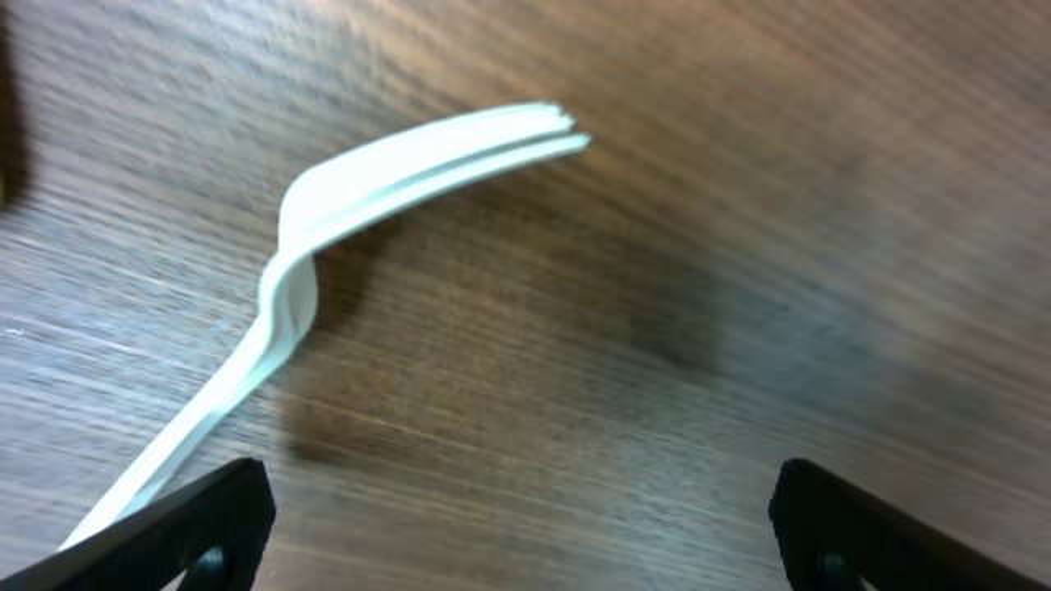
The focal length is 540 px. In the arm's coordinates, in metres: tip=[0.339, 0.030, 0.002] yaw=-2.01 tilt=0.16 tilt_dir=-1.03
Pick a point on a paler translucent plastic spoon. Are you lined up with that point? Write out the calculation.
Paler translucent plastic spoon: pixel (424, 161)
Spot straight below the gripper: (515, 439)
Error right in the image ≈ -0.015 m
Error up in the image ≈ 0.055 m
Image right, in the arm's axes = (cos(yaw), sin(yaw)) = (cos(-2.01), sin(-2.01)) = (-0.425, -0.905)
Image up, in the arm's axes = (-sin(yaw), cos(yaw)) = (0.905, -0.425)
Move = error right · image right + error up · image up = -0.015 · (-0.425, -0.905) + 0.055 · (0.905, -0.425) = (0.056, -0.010) m
New position = tip + move = (0.339, 0.030) + (0.056, -0.010) = (0.395, 0.020) m
Distance to move = √(0.056² + (-0.010)²) = 0.057 m
Lined up (within 0.02 m)? 0.057 ≥ 0.02, so no
